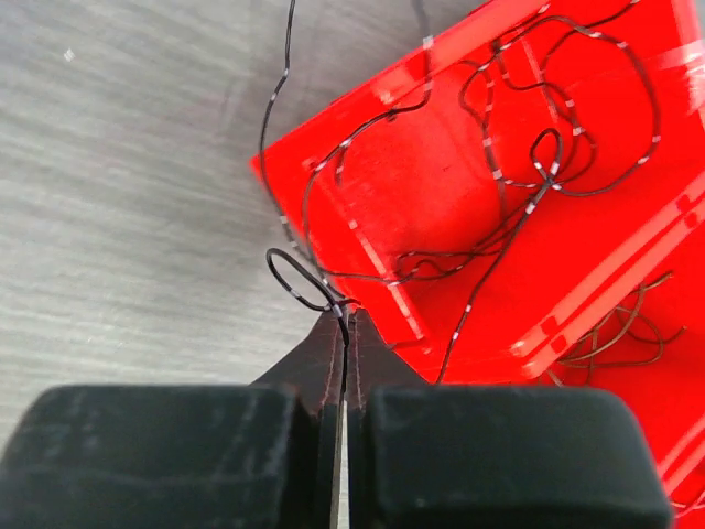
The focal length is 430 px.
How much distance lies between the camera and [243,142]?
193mm

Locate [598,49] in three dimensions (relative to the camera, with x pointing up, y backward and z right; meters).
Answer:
(0.101, -0.201, 0.115)

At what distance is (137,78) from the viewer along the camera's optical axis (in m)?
0.174

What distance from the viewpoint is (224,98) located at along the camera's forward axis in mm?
187

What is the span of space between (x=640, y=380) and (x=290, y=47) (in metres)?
0.272

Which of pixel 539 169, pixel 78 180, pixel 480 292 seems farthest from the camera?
pixel 539 169

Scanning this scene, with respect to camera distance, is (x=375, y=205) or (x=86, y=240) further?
(x=375, y=205)

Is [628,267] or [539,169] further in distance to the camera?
[539,169]

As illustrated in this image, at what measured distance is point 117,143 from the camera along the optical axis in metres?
0.175

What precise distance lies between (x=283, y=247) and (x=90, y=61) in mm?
107

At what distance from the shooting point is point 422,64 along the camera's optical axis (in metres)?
0.134

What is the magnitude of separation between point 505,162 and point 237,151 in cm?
14.6

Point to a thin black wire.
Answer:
(295, 289)

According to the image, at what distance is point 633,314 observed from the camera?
0.847ft

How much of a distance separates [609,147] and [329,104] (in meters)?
0.150

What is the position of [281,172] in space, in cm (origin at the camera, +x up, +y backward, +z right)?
(3.5, -16.3, -2.7)

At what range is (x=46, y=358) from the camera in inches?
7.04

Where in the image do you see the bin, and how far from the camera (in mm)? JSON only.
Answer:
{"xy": [441, 198], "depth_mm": 231}

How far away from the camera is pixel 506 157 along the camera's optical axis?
24.1cm
